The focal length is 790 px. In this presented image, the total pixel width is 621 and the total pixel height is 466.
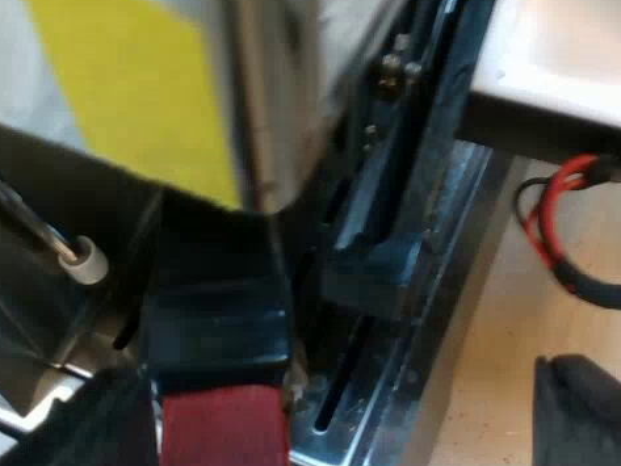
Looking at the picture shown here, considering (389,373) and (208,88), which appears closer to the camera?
(208,88)

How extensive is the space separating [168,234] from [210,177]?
0.036 meters

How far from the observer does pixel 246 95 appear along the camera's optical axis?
0.309ft

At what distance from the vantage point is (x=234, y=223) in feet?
0.466

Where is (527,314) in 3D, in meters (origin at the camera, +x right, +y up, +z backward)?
(0.096, -0.036, -0.353)

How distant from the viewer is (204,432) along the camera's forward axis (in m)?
0.126

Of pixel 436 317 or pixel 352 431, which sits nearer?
pixel 352 431

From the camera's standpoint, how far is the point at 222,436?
0.412 ft

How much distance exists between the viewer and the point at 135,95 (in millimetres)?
103

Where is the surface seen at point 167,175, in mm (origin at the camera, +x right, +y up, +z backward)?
(-20, 8, -111)

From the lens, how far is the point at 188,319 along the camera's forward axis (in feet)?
0.430

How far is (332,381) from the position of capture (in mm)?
278

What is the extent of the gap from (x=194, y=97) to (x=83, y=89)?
1.9 centimetres

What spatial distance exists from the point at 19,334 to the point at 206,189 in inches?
7.09

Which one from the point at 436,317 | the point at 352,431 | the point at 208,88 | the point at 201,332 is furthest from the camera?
the point at 436,317

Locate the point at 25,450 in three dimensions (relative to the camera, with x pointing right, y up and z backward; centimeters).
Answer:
(-3.3, -2.5, -9.3)

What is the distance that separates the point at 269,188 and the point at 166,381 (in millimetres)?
42

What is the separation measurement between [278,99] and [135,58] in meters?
0.018

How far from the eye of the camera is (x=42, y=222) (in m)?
0.245

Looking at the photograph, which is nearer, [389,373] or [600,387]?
[600,387]

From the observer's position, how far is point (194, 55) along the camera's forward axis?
93mm

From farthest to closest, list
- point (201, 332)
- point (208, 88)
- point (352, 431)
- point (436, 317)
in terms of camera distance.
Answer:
point (436, 317)
point (352, 431)
point (201, 332)
point (208, 88)

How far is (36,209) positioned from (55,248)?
0.058 ft
